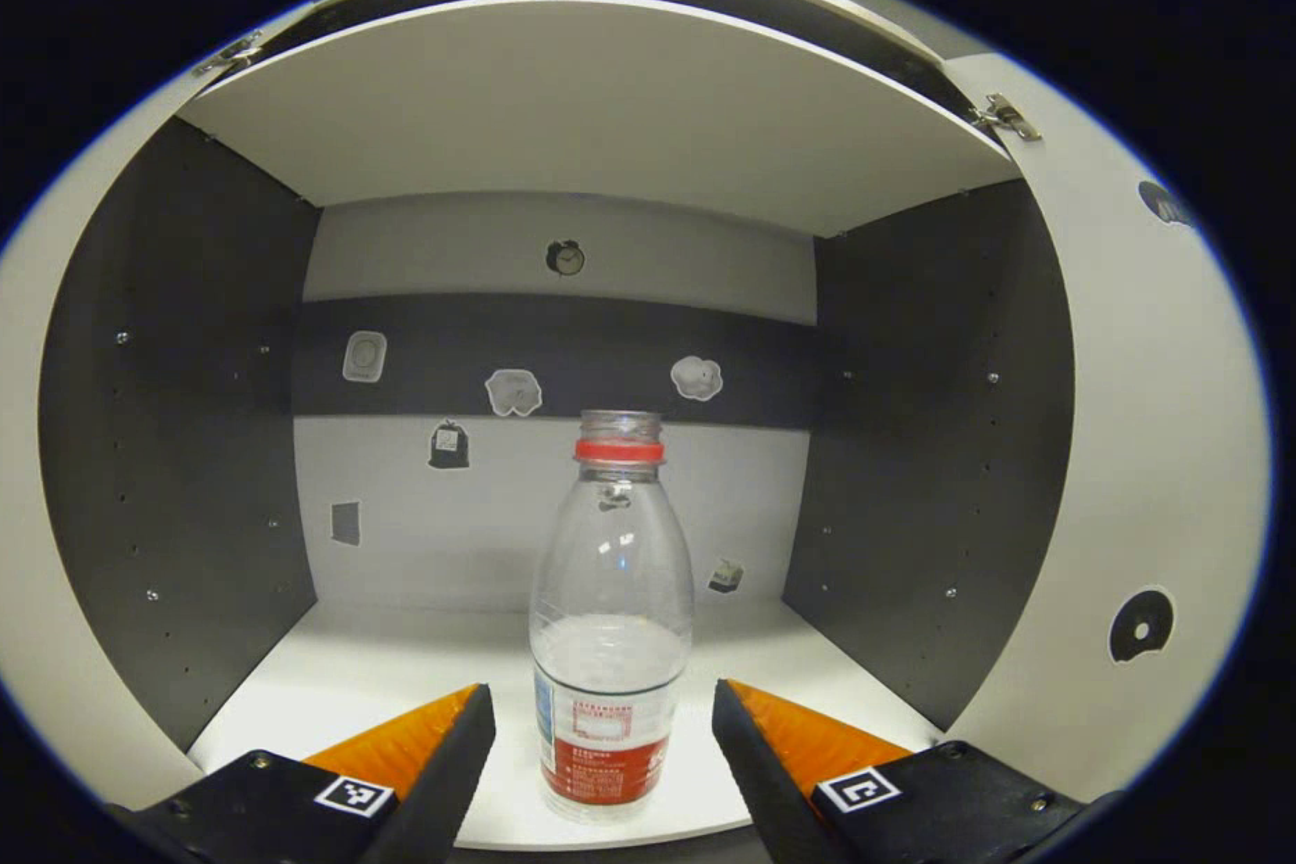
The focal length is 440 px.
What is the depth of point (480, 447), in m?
0.355
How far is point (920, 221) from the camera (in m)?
0.207
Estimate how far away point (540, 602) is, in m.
0.146
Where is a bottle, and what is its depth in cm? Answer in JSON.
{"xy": [611, 610], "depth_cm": 13.3}
